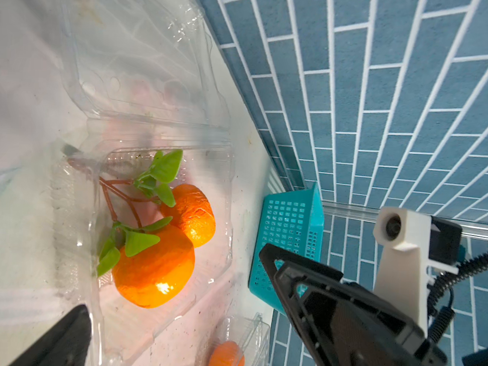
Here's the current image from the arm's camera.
(1) To place the teal basket seen at 292,212 at the orange seen at 152,275, which direction across the image would it travel, left or right?
Solution: left
(2) Can you tell whether the teal basket seen at 292,212 is farther from the camera or closer to it than the orange seen at 152,275?
Solution: farther
